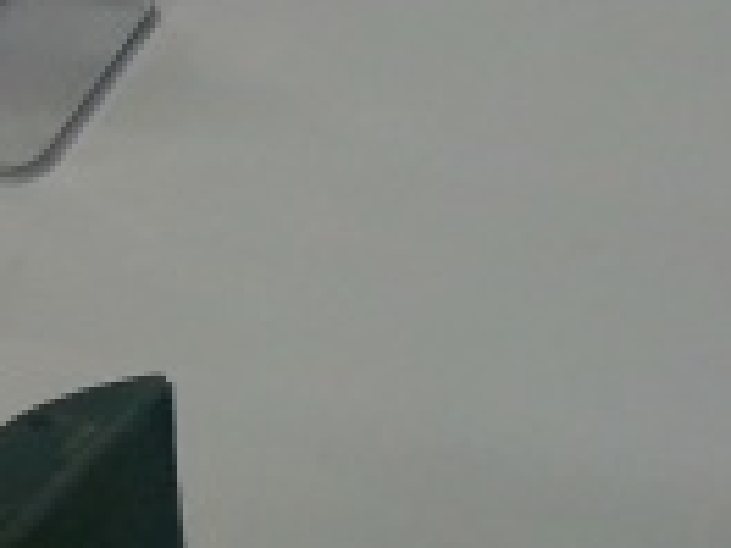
Input: Which object has the greater depth, the point at (479,506) or the point at (279,334)?
Output: The point at (279,334)
Input: How far into the scene is the point at (47,2), counting from the camera? Give it in mm.
Output: 260mm
Input: What's the depth of the point at (490,329) in this frame? Give it in mm.
Output: 208mm
Input: Need depth of the point at (512,340) from the camera. Give it in mm.
Output: 205mm
Input: Work out which of the point at (19,506) and the point at (351,202) is closer to the camera.
Output: The point at (19,506)
Input: Can you estimate how far the point at (351,202) is from the point at (47,2)? Give it in mm.
Output: 77mm
Input: what is distance between the point at (479,506) and the point at (490,329)
Give it in mm.
Output: 35mm
